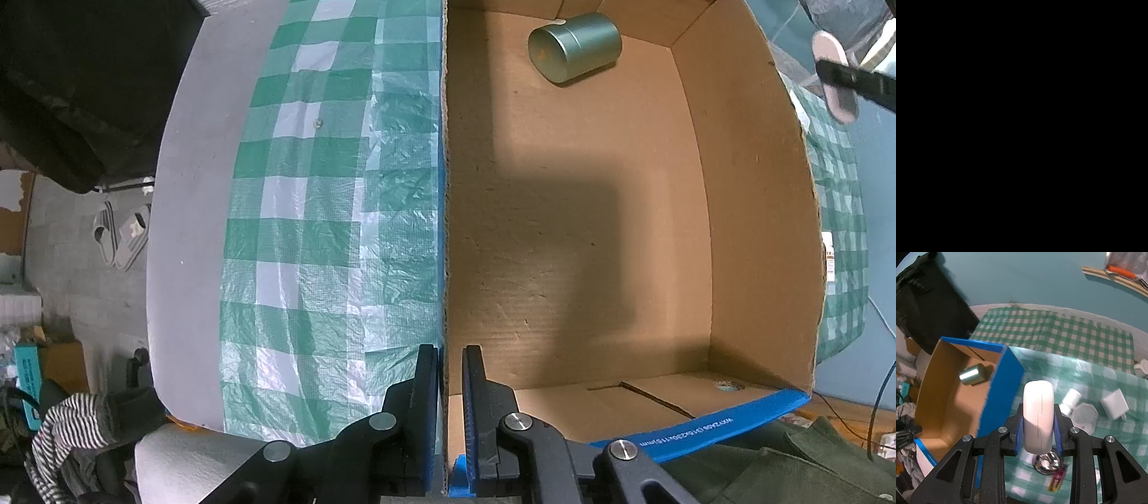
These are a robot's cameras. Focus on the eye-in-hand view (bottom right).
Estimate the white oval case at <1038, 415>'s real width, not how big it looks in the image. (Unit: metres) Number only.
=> 0.024
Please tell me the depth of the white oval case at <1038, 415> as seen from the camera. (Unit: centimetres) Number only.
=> 8.9
